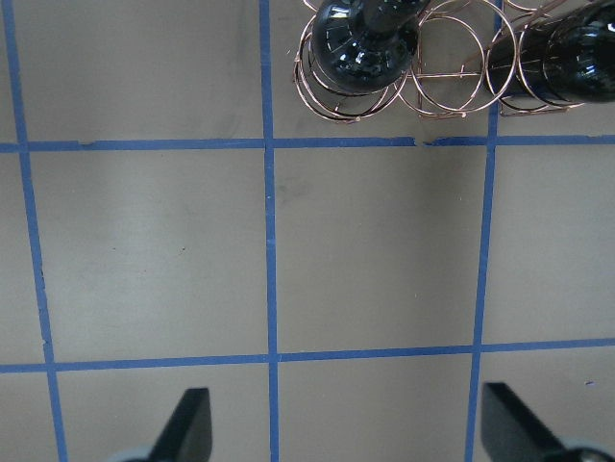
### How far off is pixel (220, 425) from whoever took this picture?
51.5 cm

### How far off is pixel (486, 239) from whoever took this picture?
49.2 cm

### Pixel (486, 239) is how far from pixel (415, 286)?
9.4 cm

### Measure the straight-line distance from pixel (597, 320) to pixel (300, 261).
35.8 cm

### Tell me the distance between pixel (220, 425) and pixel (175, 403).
5.8 cm

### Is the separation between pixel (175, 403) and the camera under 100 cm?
Yes

